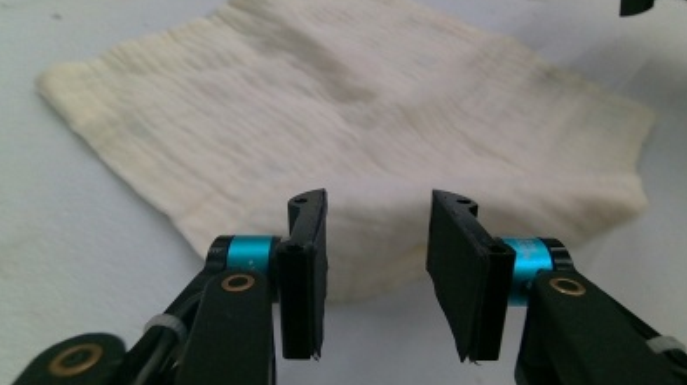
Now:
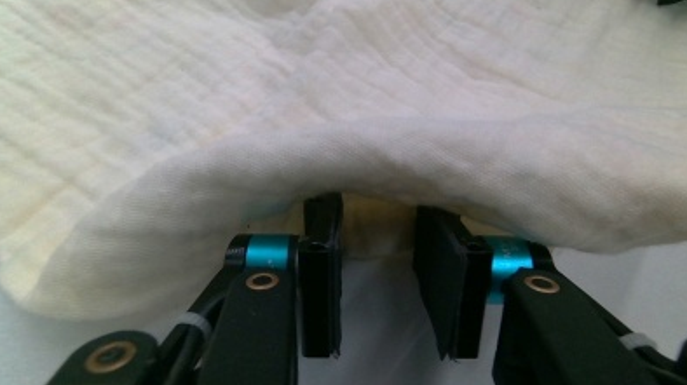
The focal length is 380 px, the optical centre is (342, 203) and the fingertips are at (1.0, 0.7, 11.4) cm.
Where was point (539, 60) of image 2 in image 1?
[522, 148]
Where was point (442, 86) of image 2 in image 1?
[457, 157]
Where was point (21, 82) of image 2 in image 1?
[183, 128]
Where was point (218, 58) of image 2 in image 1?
[310, 125]
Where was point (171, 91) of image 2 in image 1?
[279, 143]
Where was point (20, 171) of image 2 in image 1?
[188, 181]
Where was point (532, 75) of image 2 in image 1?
[517, 157]
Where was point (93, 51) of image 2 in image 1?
[228, 113]
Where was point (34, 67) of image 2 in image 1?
[190, 119]
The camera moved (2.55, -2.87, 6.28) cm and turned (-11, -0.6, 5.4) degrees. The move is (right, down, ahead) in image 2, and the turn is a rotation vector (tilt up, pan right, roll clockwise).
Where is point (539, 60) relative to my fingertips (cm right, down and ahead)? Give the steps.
Match in image 1: (522, 148)
Lens distortion: small
With the camera's turn undone = (522, 148) rotated by (11, 0.6, -5.4) degrees = (527, 52)
Parallax in x = 527 - 539 = -12 px
Pixels from centre = 527 - 342 = 185 px
Depth = (focal length * move right - pixels from centre * move ahead) / parallax = (380 * 2.55 - 185 * 6.28) / (-12) = (969 - 1161.8) / (-12) = -192.8 / (-12) = 16.1 cm
Right of the camera = (x - centre x) * depth / focal length = (539 - 342) * 16.1 / 380 = 8.3 cm
Down from the camera = (y - centre y) * depth / focal length = (60 - 203) * 16.1 / 380 = -6.1 cm
From the fingertips = (right, down, depth) - fingertips = (8.3, -6.1, 16.1) - (1.0, 0.7, 11.4) = (7.3, -6.8, 4.7) cm
Between the fingers? no
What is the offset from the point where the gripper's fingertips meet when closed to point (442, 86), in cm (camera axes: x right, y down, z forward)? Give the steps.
Match in image 1: (457, 157)
Lens distortion: small, but there's too little parallax to triangulate reliably
Depth ~ 14.6 cm
Right of the camera = (x - centre x) * depth / focal length = (442 - 342) * 14.6 / 380 = 3.8 cm
Down from the camera = (y - centre y) * depth / focal length = (86 - 203) * 14.6 / 380 = -4.5 cm
From the fingertips = (right, down, depth) - fingertips = (3.8, -4.5, 14.6) - (1.0, 0.7, 11.4) = (2.8, -5.2, 3.2) cm
Between the fingers? no
